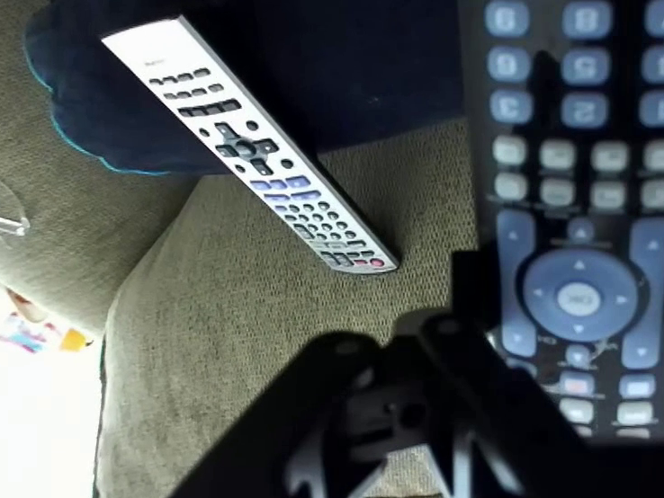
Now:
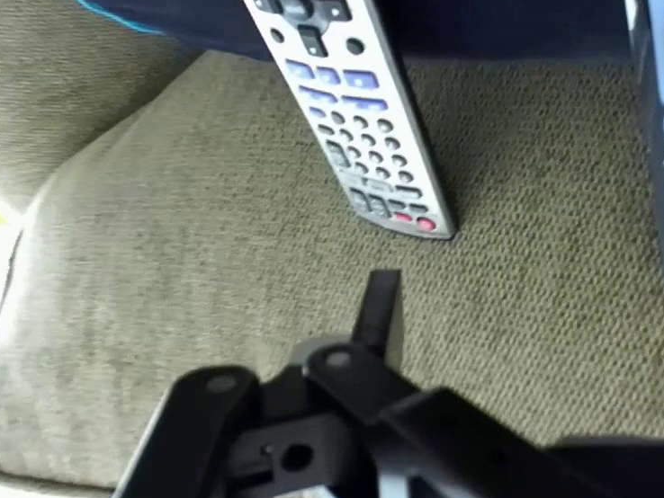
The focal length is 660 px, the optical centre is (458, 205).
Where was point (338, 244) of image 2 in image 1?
[326, 286]
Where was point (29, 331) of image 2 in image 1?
[129, 412]
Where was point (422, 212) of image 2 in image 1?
[371, 255]
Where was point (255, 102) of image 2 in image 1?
[247, 200]
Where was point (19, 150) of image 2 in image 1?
[89, 280]
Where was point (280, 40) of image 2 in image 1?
[242, 170]
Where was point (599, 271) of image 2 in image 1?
hidden
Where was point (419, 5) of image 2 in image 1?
[320, 125]
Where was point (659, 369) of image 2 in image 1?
hidden
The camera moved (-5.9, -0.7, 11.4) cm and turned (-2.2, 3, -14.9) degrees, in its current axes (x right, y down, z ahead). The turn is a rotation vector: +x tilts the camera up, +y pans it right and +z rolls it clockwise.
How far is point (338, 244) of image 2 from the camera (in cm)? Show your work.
Match in image 1: (326, 286)
Lens distortion: small
With the camera's turn undone = (326, 286) rotated by (2.2, -3, 14.9) degrees = (277, 220)
Parallax in x = 277 - 338 = -61 px
Pixels from centre = 277 - 458 = -181 px
Depth = (focal length * move right - pixels from centre * move ahead) / parallax = (660 * (-5.9) - (-181) * 11.4) / (-61) = (-3894 - (-2063.4)) / (-61) = -1830.6 / (-61) = 30.0 cm
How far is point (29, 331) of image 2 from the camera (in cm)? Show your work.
Match in image 1: (129, 412)
Lens distortion: small
With the camera's turn undone = (129, 412) rotated by (2.2, -3, 14.9) degrees = (48, 293)
Parallax in y = 293 - 331 = -38 px
Pixels from centre = 293 - 205 = 88 px
Depth = (focal length * move down - pixels from centre * move ahead) / parallax = (660 * (-0.7) - 88 * 11.4) / (-38) = (-462 - 1003.2) / (-38) = -1465.2 / (-38) = 38.6 cm
